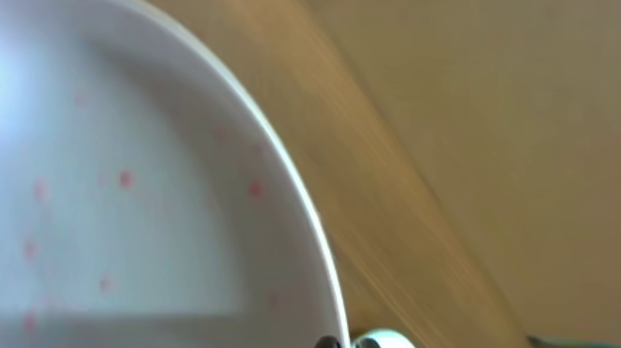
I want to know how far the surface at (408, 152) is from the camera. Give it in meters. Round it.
0.52 meters
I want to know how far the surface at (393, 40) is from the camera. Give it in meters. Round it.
0.43 meters
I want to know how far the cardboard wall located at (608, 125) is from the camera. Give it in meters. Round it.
0.41 meters
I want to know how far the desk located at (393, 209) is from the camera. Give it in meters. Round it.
0.48 meters
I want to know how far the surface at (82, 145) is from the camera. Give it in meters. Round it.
0.14 meters
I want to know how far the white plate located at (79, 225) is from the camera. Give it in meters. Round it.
0.14 meters
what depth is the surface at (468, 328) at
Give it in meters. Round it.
0.58 meters
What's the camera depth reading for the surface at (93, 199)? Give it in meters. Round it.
0.14 meters
